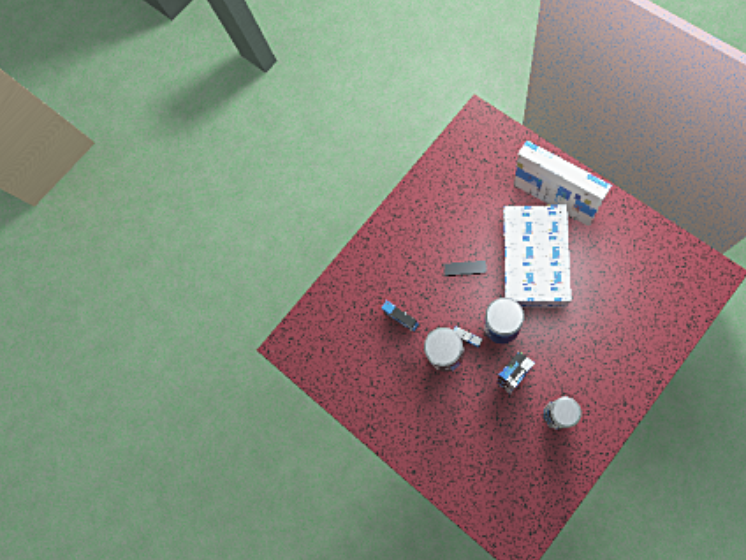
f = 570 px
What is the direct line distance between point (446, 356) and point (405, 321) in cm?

Approx. 12.6 centimeters.

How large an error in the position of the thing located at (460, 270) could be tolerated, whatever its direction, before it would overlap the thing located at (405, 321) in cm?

Approx. 11.8 centimeters.

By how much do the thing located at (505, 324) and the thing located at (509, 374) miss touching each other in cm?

Approx. 3.9 centimeters.

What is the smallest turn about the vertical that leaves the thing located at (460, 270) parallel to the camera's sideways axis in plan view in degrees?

Approx. 1 deg.

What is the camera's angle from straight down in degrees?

Approx. 19 deg.

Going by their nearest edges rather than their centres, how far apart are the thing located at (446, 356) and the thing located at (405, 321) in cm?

Approx. 4.4 centimeters.

